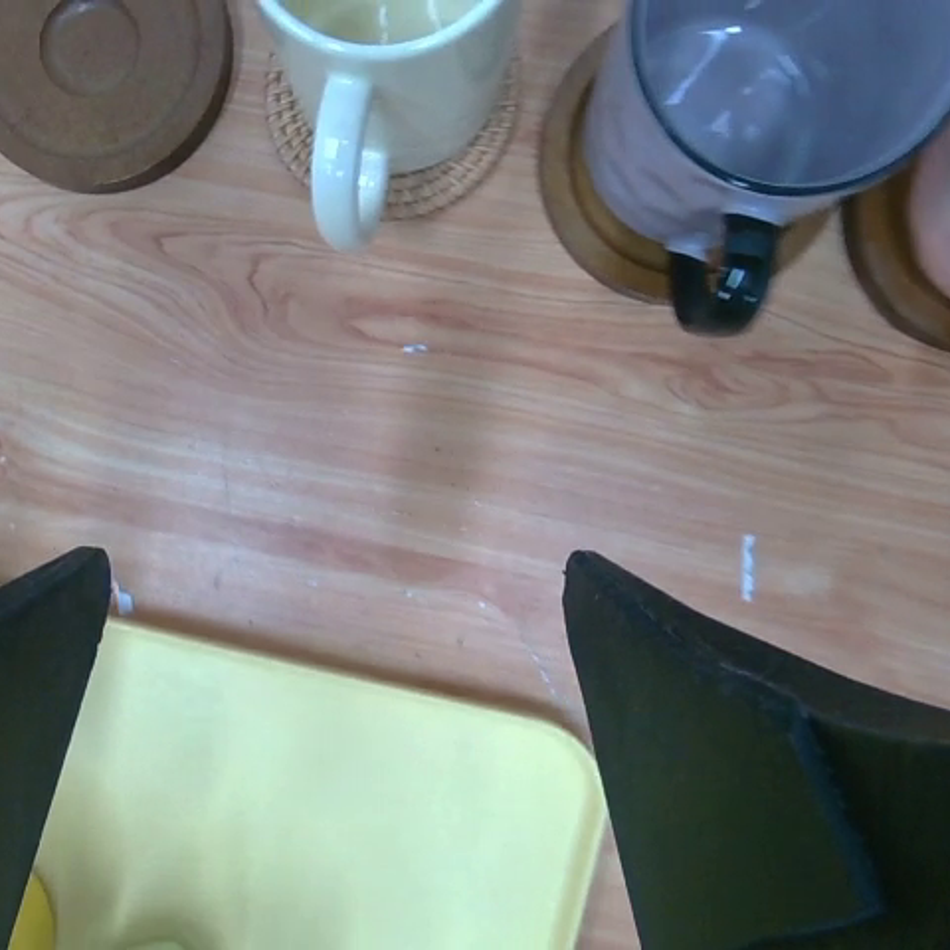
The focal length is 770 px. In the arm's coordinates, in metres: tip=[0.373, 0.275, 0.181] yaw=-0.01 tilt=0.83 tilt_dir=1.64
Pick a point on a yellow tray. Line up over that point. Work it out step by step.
Yellow tray: at (373, 832)
Going straight down, the gripper lands at: (385, 503)
Gap right in the image ~ -0.005 m
Gap up in the image ~ -0.137 m
Image right, in the arm's axes = (cos(yaw), sin(yaw)) = (cos(-0.01), sin(-0.01)) = (1.000, -0.010)
Image up, in the arm's axes = (-sin(yaw), cos(yaw)) = (0.010, 1.000)
Move = gap right * image right + gap up * image up = -0.005 * (1.000, -0.010) + (-0.137) * (0.010, 1.000) = (-0.006, -0.137) m
Goal = tip + move = (0.373, 0.275) + (-0.006, -0.137) = (0.367, 0.138) m
Distance to move = sqrt((-0.006)**2 + (-0.137)**2) = 0.137 m
Lined up to begin with (within 0.02 m)? 0.137 >= 0.02, so no
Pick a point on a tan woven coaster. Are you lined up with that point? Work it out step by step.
Tan woven coaster: at (434, 175)
Going straight down, the gripper lands at: (385, 503)
Gap right in the image ~ 0.019 m
Gap up in the image ~ 0.126 m
Image right, in the arm's axes = (cos(yaw), sin(yaw)) = (cos(-0.01), sin(-0.01)) = (1.000, -0.010)
Image up, in the arm's axes = (-sin(yaw), cos(yaw)) = (0.010, 1.000)
Move = gap right * image right + gap up * image up = 0.019 * (1.000, -0.010) + 0.126 * (0.010, 1.000) = (0.020, 0.126) m
Goal = tip + move = (0.373, 0.275) + (0.020, 0.126) = (0.393, 0.401) m
Distance to move = sqrt(0.020**2 + 0.126**2) = 0.128 m
Lined up (within 0.02 m)? 0.128 >= 0.02, so no
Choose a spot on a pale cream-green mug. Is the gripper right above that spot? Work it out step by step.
Pale cream-green mug: at (377, 60)
Going straight down, the gripper lands at: (385, 503)
Gap right in the image ~ 0.004 m
Gap up in the image ~ 0.125 m
Image right, in the arm's axes = (cos(yaw), sin(yaw)) = (cos(-0.01), sin(-0.01)) = (1.000, -0.010)
Image up, in the arm's axes = (-sin(yaw), cos(yaw)) = (0.010, 1.000)
Move = gap right * image right + gap up * image up = 0.004 * (1.000, -0.010) + 0.125 * (0.010, 1.000) = (0.005, 0.125) m
Goal = tip + move = (0.373, 0.275) + (0.005, 0.125) = (0.378, 0.400) m
Distance to move = sqrt(0.005**2 + 0.125**2) = 0.125 m
Lined up (within 0.02 m)? 0.125 >= 0.02, so no
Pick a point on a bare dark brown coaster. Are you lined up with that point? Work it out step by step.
Bare dark brown coaster: at (92, 80)
Going straight down, the gripper lands at: (385, 503)
Gap right in the image ~ -0.115 m
Gap up in the image ~ 0.166 m
Image right, in the arm's axes = (cos(yaw), sin(yaw)) = (cos(-0.01), sin(-0.01)) = (1.000, -0.010)
Image up, in the arm's axes = (-sin(yaw), cos(yaw)) = (0.010, 1.000)
Move = gap right * image right + gap up * image up = -0.115 * (1.000, -0.010) + 0.166 * (0.010, 1.000) = (-0.113, 0.167) m
Goal = tip + move = (0.373, 0.275) + (-0.113, 0.167) = (0.260, 0.442) m
Distance to move = sqrt((-0.113)**2 + 0.167**2) = 0.202 m
Lined up (within 0.02 m)? 0.202 >= 0.02, so no
